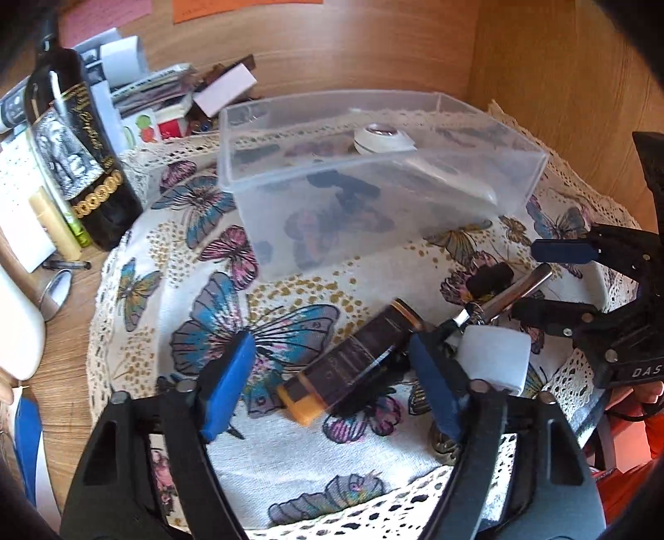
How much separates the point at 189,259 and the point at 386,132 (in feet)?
0.67

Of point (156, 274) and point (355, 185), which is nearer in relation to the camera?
point (355, 185)

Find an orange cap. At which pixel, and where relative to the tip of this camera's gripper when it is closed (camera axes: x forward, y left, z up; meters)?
(302,407), offset (-0.033, 0.012, -0.025)

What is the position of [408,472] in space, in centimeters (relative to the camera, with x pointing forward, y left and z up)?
(8.4, -3.4, -9.2)

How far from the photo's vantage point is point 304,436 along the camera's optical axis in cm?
9.7

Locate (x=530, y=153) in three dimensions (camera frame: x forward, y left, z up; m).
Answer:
(0.141, -0.157, 0.090)

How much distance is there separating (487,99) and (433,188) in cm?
42.5

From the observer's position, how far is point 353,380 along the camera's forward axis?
0.344 ft

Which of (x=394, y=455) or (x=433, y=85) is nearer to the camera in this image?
(x=394, y=455)

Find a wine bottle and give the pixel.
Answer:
(83,146)

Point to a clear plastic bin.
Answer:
(374, 166)

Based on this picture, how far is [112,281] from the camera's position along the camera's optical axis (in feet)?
0.50

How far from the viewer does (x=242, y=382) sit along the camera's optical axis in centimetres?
9.0

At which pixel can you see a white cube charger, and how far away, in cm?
(494,357), 8.8 cm

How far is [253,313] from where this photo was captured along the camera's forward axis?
0.451 feet

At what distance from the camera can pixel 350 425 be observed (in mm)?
101

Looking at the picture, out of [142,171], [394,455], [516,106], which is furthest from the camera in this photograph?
[516,106]

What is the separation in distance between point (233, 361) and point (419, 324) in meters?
0.09

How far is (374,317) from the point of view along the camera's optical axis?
4.97 inches

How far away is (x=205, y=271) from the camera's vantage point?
156 mm

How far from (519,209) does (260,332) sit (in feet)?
0.85
